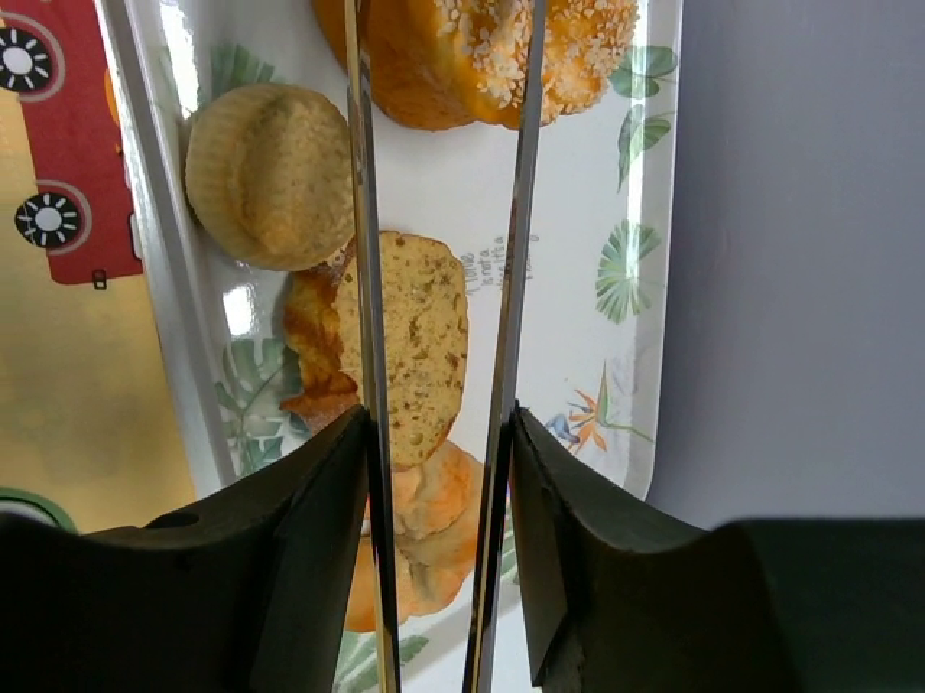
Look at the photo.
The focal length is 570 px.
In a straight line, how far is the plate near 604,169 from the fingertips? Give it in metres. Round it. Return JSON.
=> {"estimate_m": 0.26}
